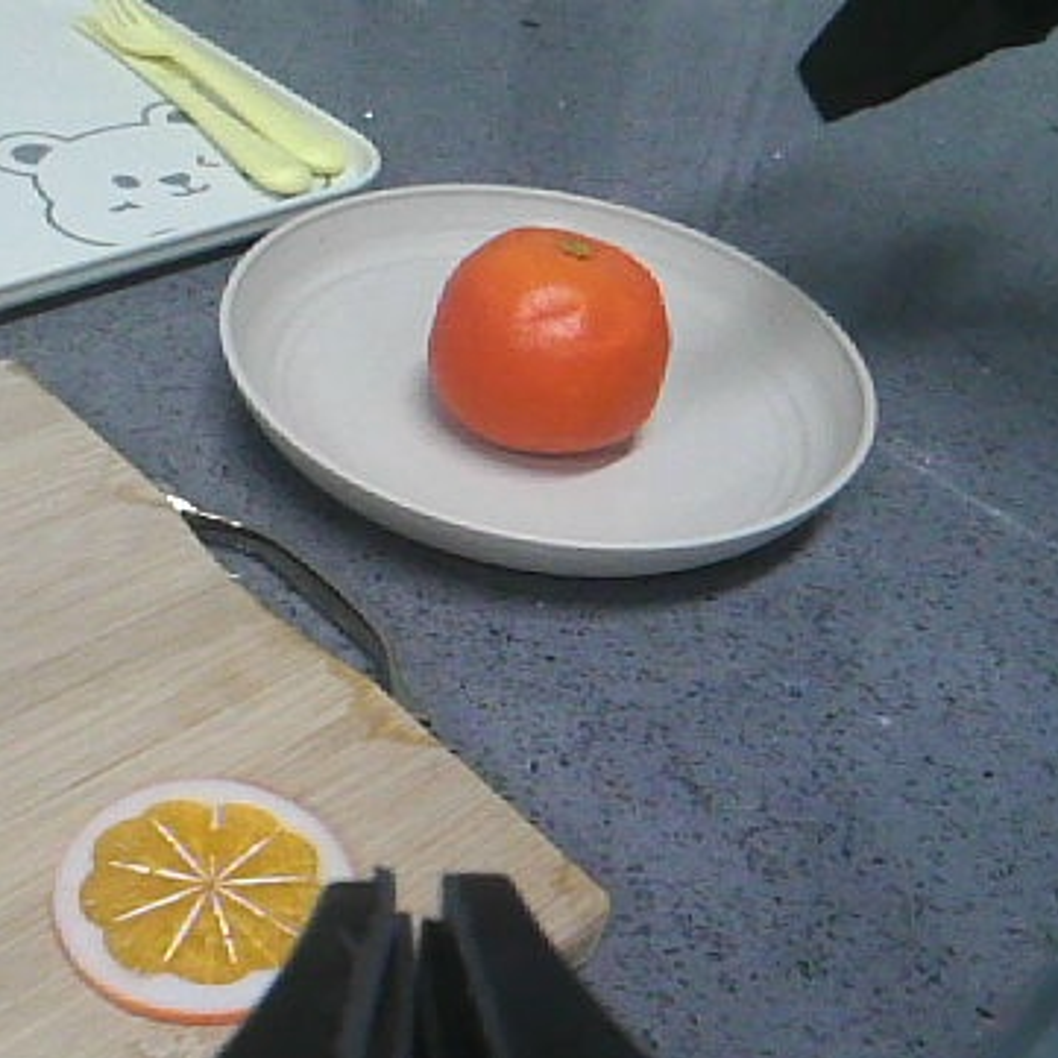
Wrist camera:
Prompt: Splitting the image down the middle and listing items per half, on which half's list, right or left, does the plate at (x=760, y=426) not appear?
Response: Left

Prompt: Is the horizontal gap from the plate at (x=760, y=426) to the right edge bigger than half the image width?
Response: No

